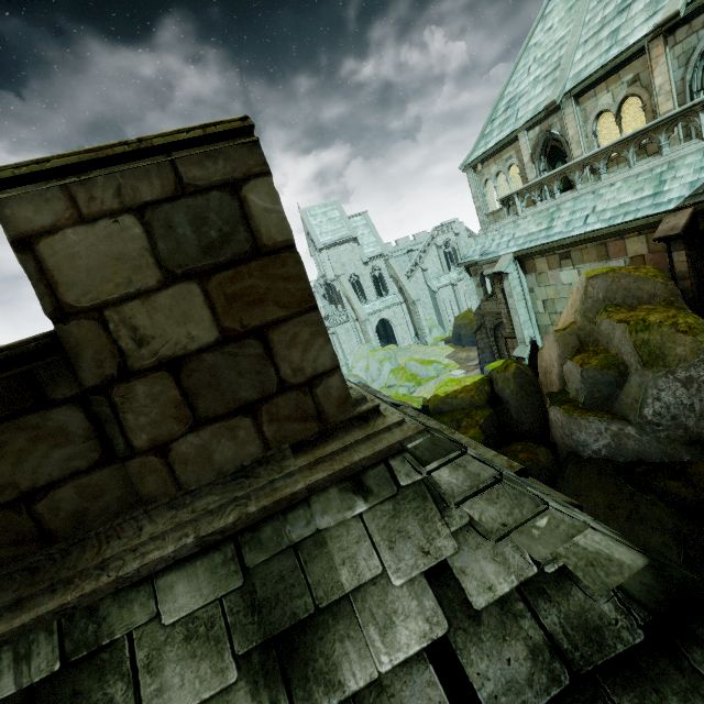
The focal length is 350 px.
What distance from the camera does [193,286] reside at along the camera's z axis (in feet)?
6.49

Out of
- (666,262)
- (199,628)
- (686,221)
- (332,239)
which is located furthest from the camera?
(332,239)

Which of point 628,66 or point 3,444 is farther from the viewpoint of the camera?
point 628,66

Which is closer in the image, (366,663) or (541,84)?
(366,663)

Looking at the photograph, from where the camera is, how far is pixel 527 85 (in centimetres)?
1789

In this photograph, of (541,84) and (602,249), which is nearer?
(602,249)

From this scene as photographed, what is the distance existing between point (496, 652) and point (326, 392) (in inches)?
61.7

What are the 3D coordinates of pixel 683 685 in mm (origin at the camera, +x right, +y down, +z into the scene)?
(1517, 1527, 1610)

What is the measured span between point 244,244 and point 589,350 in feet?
39.1

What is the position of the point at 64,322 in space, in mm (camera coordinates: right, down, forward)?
(-1490, -151, 1823)

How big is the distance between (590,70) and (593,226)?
6738 mm

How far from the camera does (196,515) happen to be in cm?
197

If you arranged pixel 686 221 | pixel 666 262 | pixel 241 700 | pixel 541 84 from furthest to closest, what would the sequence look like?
1. pixel 541 84
2. pixel 666 262
3. pixel 686 221
4. pixel 241 700

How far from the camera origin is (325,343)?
7.29ft

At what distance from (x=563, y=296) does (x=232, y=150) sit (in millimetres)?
16175

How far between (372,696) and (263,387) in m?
1.59

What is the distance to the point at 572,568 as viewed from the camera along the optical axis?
73.5 inches

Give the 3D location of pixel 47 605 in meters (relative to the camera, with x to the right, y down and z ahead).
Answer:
(-1.50, 1.25, 1.73)

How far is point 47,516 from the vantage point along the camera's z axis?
74.0 inches

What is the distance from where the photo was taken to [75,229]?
1.80 m

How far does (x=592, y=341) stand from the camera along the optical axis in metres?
11.0

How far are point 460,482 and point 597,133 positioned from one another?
1842 cm

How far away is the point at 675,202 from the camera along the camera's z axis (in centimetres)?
999
